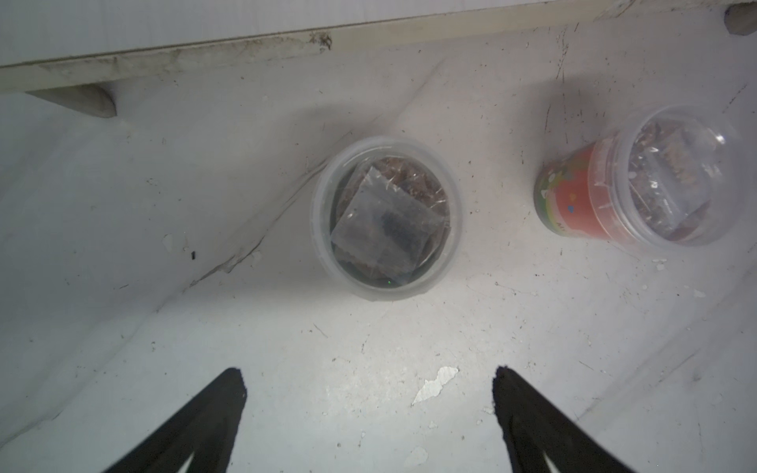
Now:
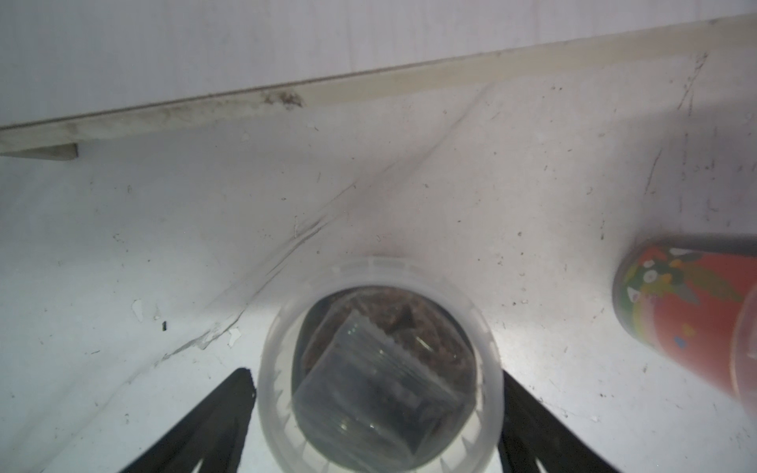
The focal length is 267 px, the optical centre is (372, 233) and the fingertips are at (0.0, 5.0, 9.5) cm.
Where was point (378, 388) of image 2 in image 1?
[389, 220]
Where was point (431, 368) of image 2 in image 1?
[422, 203]
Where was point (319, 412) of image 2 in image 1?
[351, 242]
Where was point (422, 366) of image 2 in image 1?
[417, 201]
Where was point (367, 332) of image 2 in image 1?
[381, 182]
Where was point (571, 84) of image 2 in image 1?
[492, 62]
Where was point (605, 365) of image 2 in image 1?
[536, 252]
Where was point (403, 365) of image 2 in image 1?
[405, 202]
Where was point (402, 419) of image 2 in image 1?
[405, 239]
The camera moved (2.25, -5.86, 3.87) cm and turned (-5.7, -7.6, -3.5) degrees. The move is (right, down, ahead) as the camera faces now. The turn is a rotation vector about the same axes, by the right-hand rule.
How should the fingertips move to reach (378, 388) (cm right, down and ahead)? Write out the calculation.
In image 1: (389, 220)
Lens distortion: small
Without the rotation = (389, 220) rotated by (5.7, 7.6, 3.5) degrees = (427, 195)
Disparity in y = 195 − 388 = -193 px
Pixels from centre = 195 − 233 = -38 px
Depth = (focal length × move down − pixels from centre × move ahead) / disparity = (267 × (-5.86) − (-38) × 3.87) / (-193) = (-1564.62 − (-147.06)) / (-193) = -1417.56 / (-193) = 7.3 cm
Right of the camera ≈ 0.2 cm
Down from the camera ≈ 4.0 cm
From the fingertips = (right, down, depth) − fingertips = (0.2, 4.0, 7.3) − (0.0, 5.0, 9.5) = (0.2, -1.0, -2.2) cm
Between the fingers? no
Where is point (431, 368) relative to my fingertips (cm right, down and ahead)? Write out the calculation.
In image 1: (422, 203)
Lens distortion: small
Without the rotation = (422, 203) rotated by (5.7, 7.6, 3.5) degrees = (464, 179)
Disparity in y = 179 − 368 = -189 px
Pixels from centre = 179 − 233 = -54 px
Depth = (focal length × move down − pixels from centre × move ahead) / disparity = (267 × (-5.86) − (-54) × 3.87) / (-189) = (-1564.62 − (-208.98)) / (-189) = -1355.64 / (-189) = 7.2 cm
Right of the camera ≈ 1.6 cm
Down from the camera ≈ 3.4 cm
From the fingertips = (right, down, depth) − fingertips = (1.6, 3.4, 7.2) − (0.0, 5.0, 9.5) = (1.6, -1.6, -2.3) cm
Between the fingers? no
